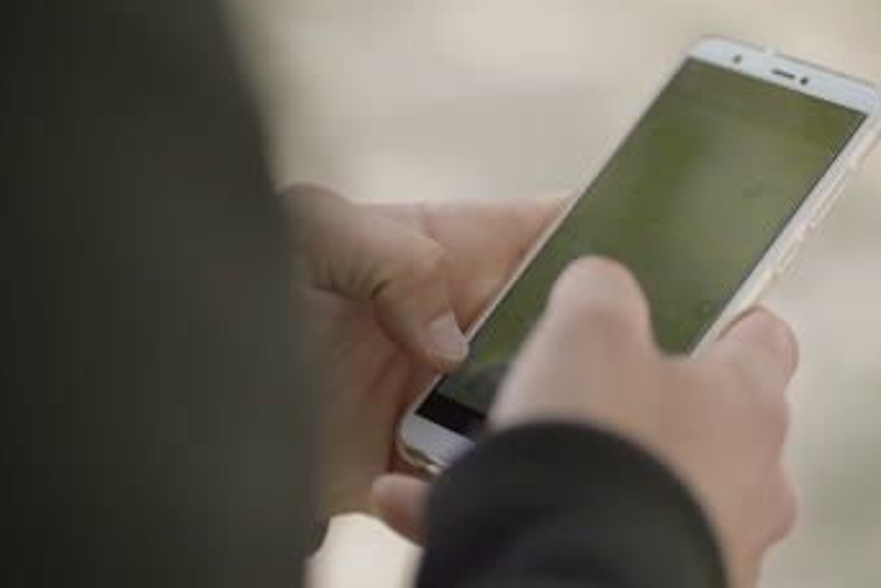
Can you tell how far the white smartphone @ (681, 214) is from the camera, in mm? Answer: 632 millimetres
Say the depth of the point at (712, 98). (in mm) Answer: 659 millimetres
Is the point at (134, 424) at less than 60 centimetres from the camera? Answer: Yes
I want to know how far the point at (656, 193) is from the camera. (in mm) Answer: 640 millimetres
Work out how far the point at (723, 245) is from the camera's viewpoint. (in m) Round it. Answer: 0.62 metres
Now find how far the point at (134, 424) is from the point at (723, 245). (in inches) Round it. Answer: 11 inches
